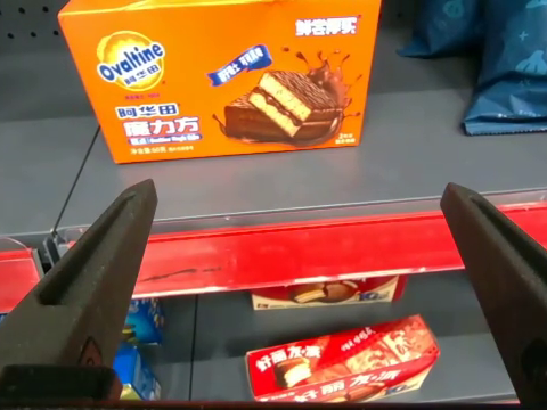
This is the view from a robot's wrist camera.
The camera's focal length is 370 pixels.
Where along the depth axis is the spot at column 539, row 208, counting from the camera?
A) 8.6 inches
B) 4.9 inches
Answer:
A)
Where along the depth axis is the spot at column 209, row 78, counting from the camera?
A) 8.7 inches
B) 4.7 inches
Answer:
A)
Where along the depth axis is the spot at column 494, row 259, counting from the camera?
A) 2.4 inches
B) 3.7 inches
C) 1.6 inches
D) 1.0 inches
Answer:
B)
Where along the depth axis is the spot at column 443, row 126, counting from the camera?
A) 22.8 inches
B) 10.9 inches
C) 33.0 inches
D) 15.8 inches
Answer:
B)
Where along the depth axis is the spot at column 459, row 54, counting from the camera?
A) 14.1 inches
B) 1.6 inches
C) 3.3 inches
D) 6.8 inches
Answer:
A)
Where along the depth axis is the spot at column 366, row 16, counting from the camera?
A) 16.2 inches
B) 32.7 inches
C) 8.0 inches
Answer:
C)
